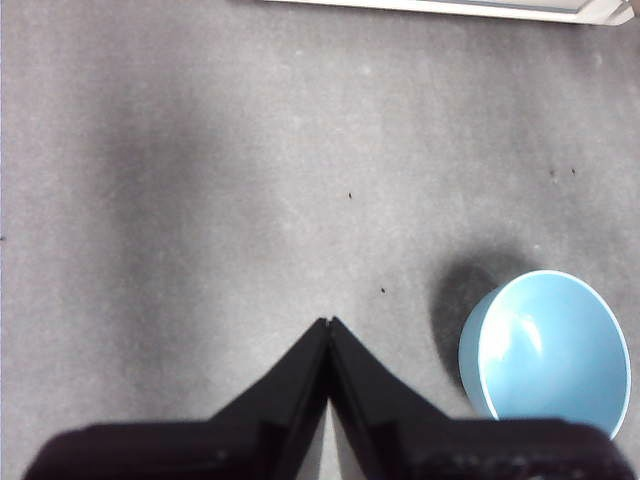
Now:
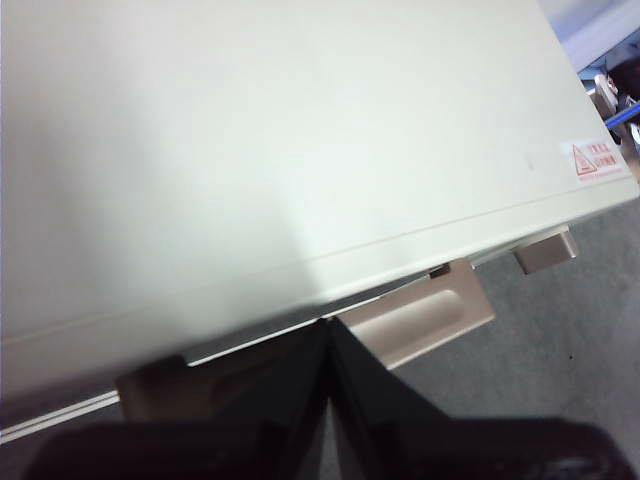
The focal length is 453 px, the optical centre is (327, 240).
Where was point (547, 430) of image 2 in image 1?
on the gripper
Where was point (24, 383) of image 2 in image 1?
out of view
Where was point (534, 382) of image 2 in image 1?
out of view
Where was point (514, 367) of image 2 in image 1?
out of view
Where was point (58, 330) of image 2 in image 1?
out of view
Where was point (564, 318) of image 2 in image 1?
out of view
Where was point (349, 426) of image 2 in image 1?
on the gripper
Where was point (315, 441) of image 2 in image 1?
on the gripper
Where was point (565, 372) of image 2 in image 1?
out of view
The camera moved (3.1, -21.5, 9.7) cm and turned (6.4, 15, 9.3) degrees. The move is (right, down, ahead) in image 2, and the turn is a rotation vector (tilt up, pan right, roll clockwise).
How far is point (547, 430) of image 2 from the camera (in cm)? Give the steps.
Same point in image 1: it moves with the camera, so can't triangulate
Estimated depth: about 5.5 cm
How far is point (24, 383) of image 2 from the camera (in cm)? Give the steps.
Same point in image 1: out of view, so can't triangulate
Estimated depth: about 9.6 cm
